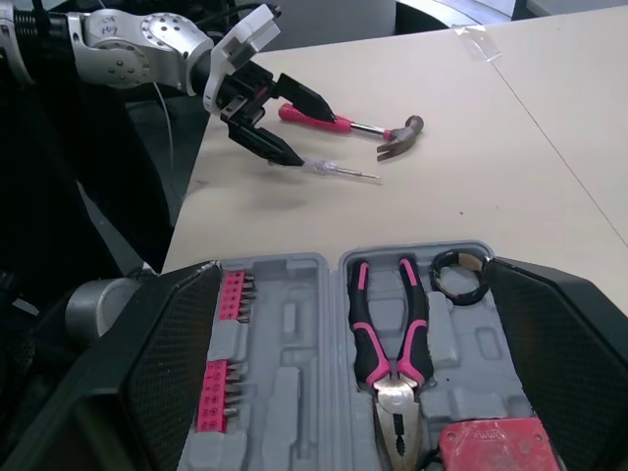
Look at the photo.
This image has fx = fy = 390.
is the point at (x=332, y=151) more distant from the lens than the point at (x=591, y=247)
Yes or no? yes
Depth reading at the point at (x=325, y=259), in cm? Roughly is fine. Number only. 31
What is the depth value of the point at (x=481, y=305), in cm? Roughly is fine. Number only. 28
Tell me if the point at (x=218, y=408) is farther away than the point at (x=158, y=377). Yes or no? yes
